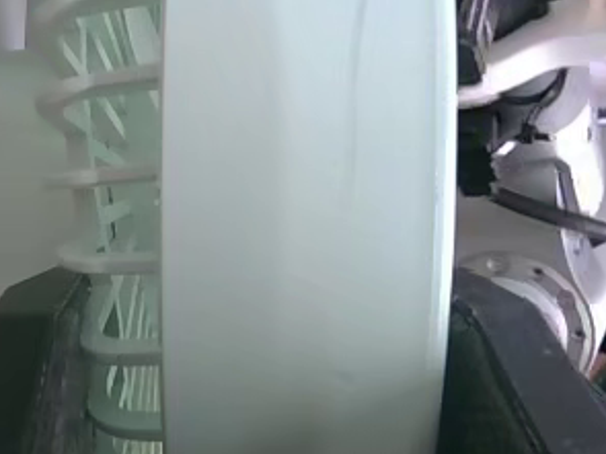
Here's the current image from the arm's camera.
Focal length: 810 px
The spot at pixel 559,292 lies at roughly 28 centimetres from the camera.
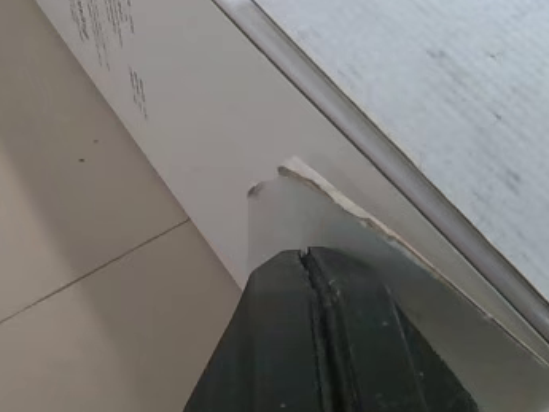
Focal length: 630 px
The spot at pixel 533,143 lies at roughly 9 centimetres from the camera.
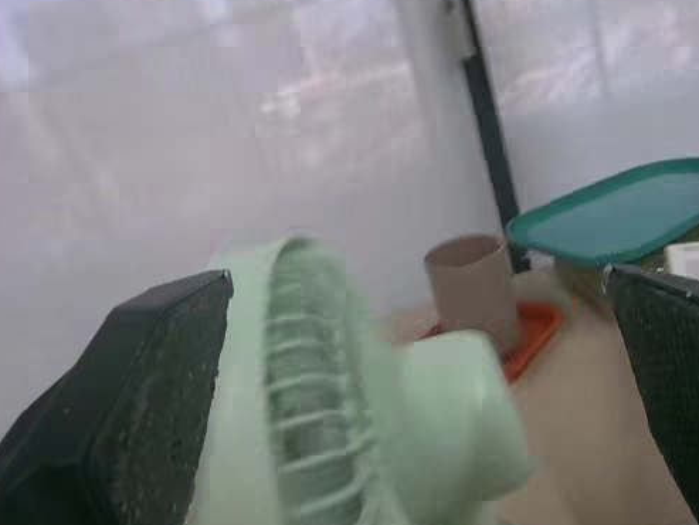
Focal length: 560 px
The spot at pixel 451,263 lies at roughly 49 centimetres from the camera.
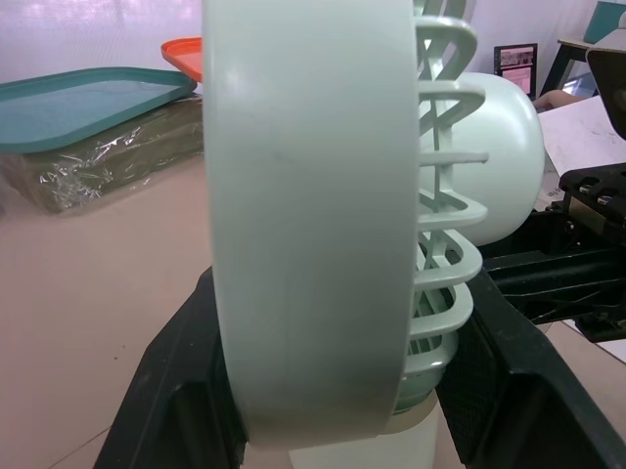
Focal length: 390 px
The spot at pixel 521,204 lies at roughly 11 centimetres from the camera.
